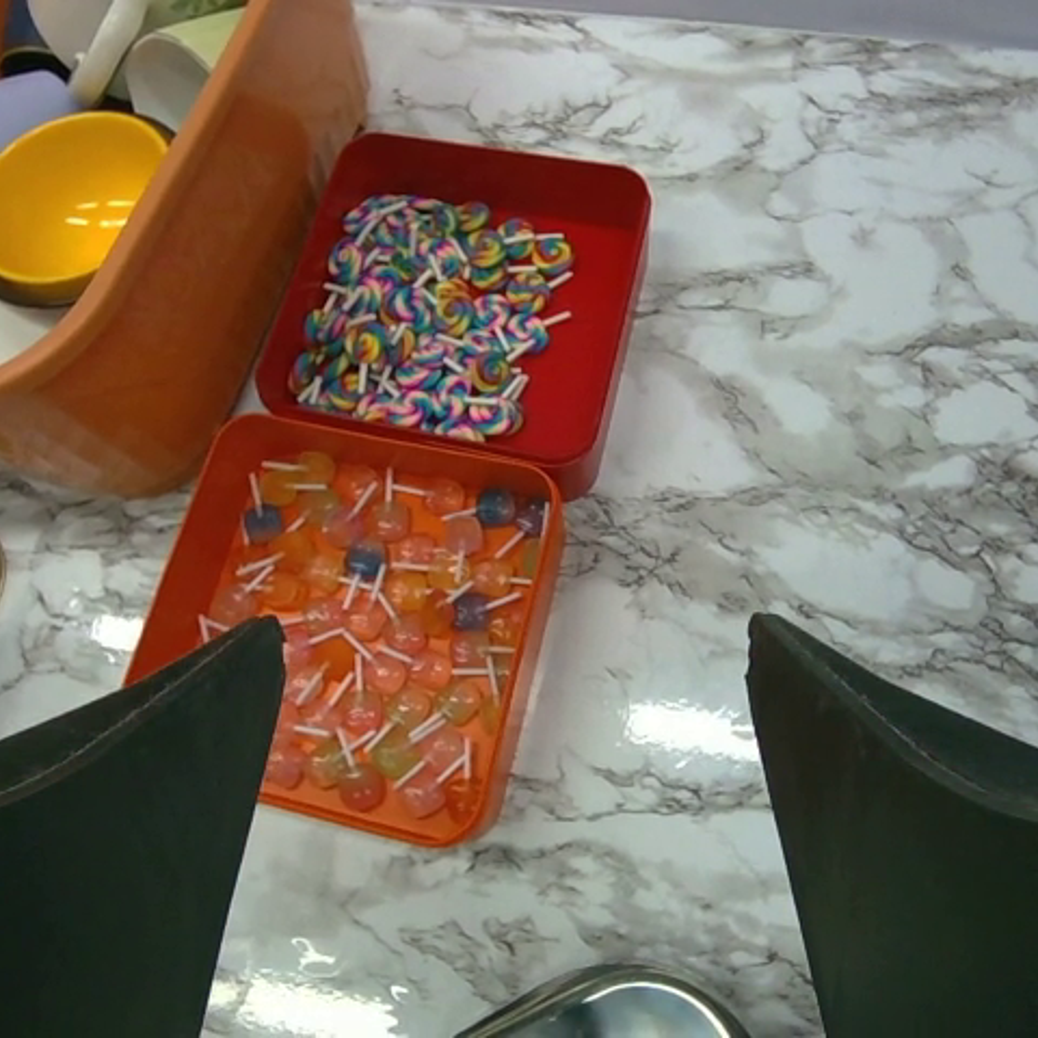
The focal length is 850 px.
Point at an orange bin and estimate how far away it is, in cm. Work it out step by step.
Position in the image: (206, 567)
Opposite edges: (297, 810), (389, 443)
Size in the image = sqrt((389 - 297)**2 + (810 - 443)**2) = 378 px
True size ~ 19.3 cm
Depth = focal length * true size / size in the image = 850 * 19.3 / 378 = 43.4 cm
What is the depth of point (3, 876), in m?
0.073
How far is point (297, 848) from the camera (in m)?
0.425
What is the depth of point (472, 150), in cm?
48.7
